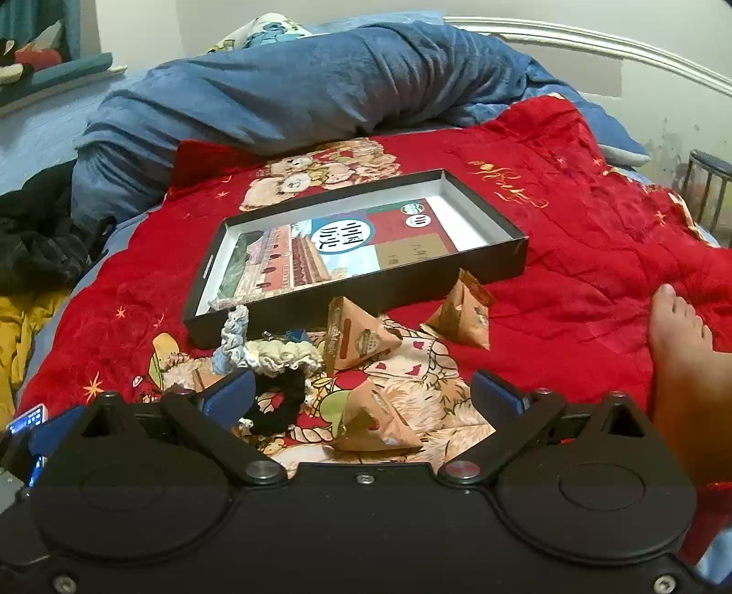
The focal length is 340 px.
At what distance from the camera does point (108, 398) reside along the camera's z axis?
7.1 centimetres

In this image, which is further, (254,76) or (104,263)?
(254,76)

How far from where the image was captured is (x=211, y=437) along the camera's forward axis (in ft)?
0.22

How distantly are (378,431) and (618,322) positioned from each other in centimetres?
23.2

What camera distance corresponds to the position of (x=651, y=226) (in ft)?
1.08

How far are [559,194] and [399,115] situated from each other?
0.50 meters

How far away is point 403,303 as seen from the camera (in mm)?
294

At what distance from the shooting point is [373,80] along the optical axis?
64.8 centimetres

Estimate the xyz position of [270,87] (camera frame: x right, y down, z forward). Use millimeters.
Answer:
(-198, -421, 611)

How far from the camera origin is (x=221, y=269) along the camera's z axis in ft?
1.25

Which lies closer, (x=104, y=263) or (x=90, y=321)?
(x=90, y=321)

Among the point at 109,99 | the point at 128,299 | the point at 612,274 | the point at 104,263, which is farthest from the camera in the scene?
the point at 109,99

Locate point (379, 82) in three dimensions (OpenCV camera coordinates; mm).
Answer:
(33, -451, 656)

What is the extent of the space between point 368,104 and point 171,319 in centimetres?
61.9

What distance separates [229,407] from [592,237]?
1.328 feet

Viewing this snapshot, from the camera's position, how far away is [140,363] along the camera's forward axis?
27.8cm

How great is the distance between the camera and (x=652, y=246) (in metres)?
0.29
